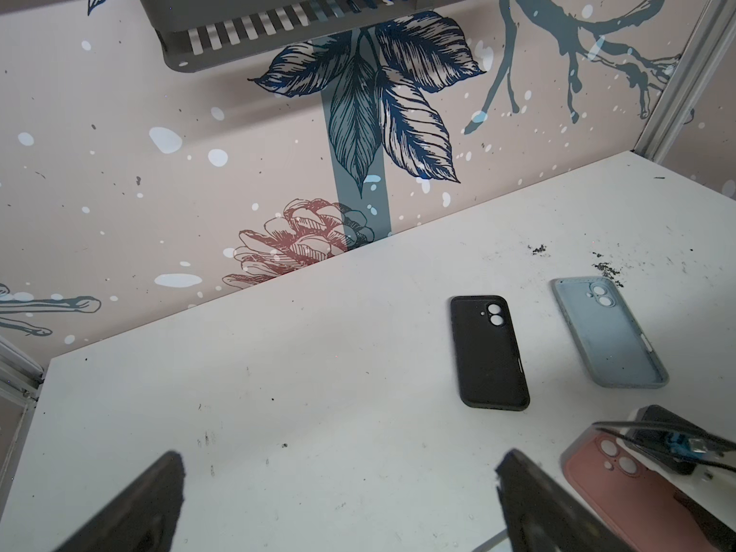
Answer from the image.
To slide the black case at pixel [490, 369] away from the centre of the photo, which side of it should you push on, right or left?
Left
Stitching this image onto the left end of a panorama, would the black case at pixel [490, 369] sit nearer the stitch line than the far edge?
Yes
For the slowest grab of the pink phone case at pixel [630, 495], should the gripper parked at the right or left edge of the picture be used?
Left
